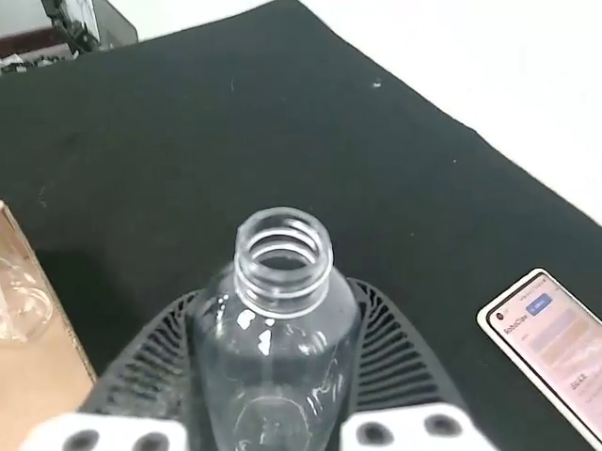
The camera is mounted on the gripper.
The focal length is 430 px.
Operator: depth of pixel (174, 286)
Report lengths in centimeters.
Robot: The camera is separated from pixel (174, 286) by 27.3 centimeters.
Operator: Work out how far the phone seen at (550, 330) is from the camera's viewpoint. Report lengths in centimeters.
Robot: In this image, the depth of the phone seen at (550, 330) is roughly 27.4 centimeters.
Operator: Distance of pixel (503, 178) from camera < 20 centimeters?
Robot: No
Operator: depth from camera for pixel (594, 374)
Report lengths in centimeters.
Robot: Pixel (594, 374) has a depth from the camera of 26.1 centimeters.
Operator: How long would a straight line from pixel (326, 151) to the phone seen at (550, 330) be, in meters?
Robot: The distance of pixel (326, 151) from the phone seen at (550, 330) is about 0.199 meters.
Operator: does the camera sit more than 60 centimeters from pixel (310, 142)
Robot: No
